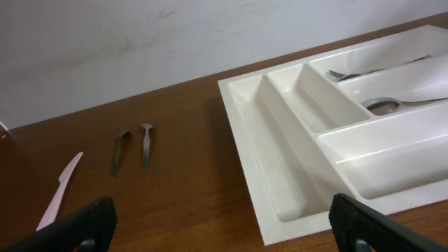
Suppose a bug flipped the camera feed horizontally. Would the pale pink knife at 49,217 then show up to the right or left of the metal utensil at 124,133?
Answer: right
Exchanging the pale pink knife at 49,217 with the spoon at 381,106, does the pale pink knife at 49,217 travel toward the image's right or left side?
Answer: right
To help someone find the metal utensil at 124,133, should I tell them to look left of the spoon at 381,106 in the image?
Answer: yes
